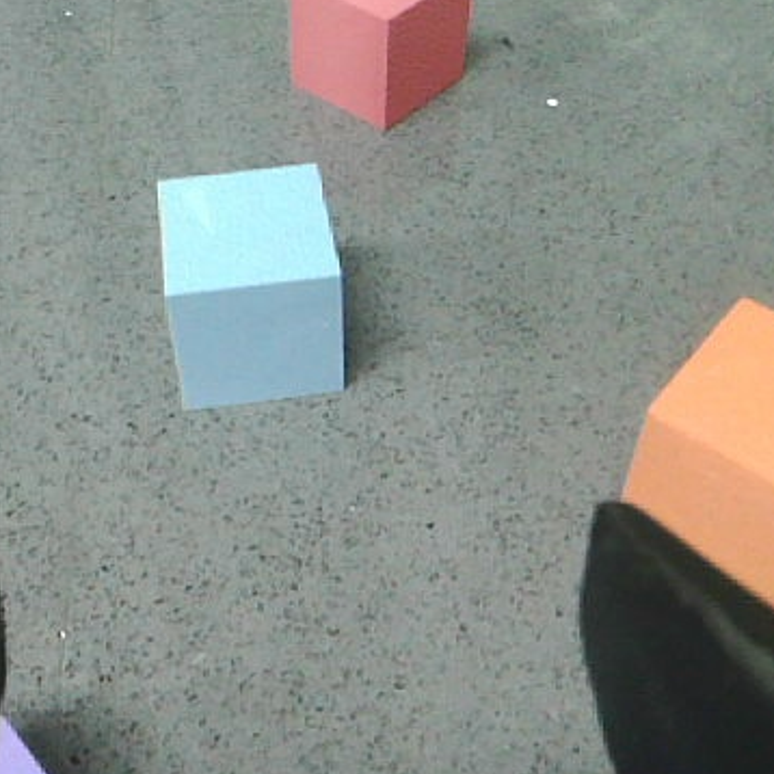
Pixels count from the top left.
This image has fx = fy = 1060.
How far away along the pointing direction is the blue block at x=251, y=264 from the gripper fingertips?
242 mm.
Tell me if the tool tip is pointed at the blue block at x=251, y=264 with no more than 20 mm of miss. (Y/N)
N.
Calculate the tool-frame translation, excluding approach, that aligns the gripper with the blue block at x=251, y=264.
Left by 15 mm; down by 42 mm.
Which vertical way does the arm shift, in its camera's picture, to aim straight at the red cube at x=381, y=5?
Up.
